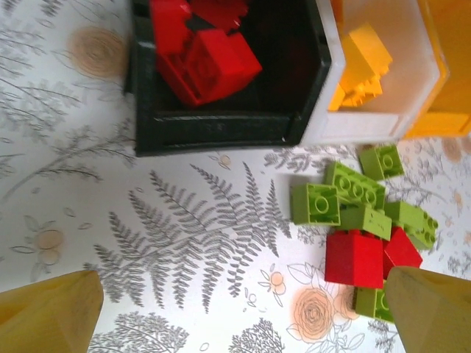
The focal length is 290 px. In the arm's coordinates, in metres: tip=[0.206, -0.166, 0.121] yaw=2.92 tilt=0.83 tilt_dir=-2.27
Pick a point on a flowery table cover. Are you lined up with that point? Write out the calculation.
Flowery table cover: pixel (184, 235)
Spot straight below the gripper: (169, 269)
Offset right in the image: about 0.009 m
Offset up in the image: about 0.023 m
Image right, in the arm's axes = (cos(yaw), sin(yaw)) = (cos(2.92), sin(2.92)) = (-0.976, 0.220)
Image up, in the arm's axes = (-sin(yaw), cos(yaw)) = (-0.220, -0.976)
Move = offset right * image right + offset up * image up = 0.009 * (-0.976, 0.220) + 0.023 * (-0.220, -0.976) = (-0.014, -0.020) m
Target = tip + move = (0.206, -0.166) + (-0.014, -0.020) = (0.192, -0.186) m
Distance to move = sqrt((-0.014)^2 + (-0.020)^2) = 0.024 m
Lined up (within 0.02 m)? 0.024 >= 0.02, so no
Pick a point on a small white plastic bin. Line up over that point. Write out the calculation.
Small white plastic bin: pixel (368, 125)
Spot straight below the gripper: (169, 269)
Offset right in the image: about 0.154 m
Offset up in the image: about 0.114 m
Image right, in the arm's axes = (cos(yaw), sin(yaw)) = (cos(2.92), sin(2.92)) = (-0.976, 0.220)
Image up, in the arm's axes = (-sin(yaw), cos(yaw)) = (-0.220, -0.976)
Move = offset right * image right + offset up * image up = 0.154 * (-0.976, 0.220) + 0.114 * (-0.220, -0.976) = (-0.175, -0.077) m
Target = tip + move = (0.206, -0.166) + (-0.175, -0.077) = (0.031, -0.243) m
Distance to move = sqrt((-0.175)^2 + (-0.077)^2) = 0.191 m
Already lined up (within 0.02 m)? 0.191 >= 0.02, so no
